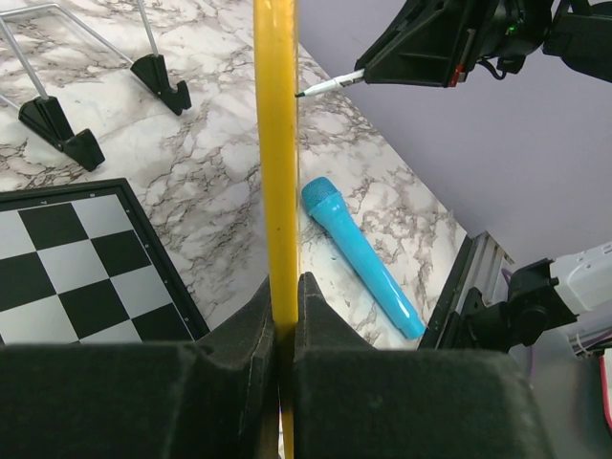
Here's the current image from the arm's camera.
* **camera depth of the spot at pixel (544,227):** 73.7 centimeters
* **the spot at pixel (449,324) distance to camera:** 55.7 centimeters
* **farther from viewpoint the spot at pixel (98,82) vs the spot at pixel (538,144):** the spot at pixel (538,144)
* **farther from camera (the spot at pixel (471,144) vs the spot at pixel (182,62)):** the spot at pixel (471,144)
